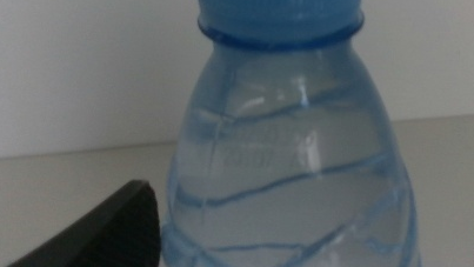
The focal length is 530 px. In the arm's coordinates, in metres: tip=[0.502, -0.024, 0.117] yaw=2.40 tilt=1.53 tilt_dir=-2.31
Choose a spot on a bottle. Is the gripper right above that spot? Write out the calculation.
Bottle: at (289, 197)
Spot straight below the gripper: below the image
Offset right in the image ≈ -0.012 m
Offset up in the image ≈ 0.137 m
Image right, in the arm's axes = (cos(yaw), sin(yaw)) = (cos(2.40), sin(2.40)) = (-0.737, 0.675)
Image up, in the arm's axes = (-sin(yaw), cos(yaw)) = (-0.675, -0.737)
Move = offset right × image right + offset up × image up = -0.012 × (-0.737, 0.675) + 0.137 × (-0.675, -0.737) = (-0.084, -0.109) m
Target = tip + move = (0.502, -0.024) + (-0.084, -0.109) = (0.418, -0.133) m
Distance to move = √((-0.084)² + (-0.109)²) = 0.138 m
Lined up (within 0.02 m)? 0.138 ≥ 0.02, so no
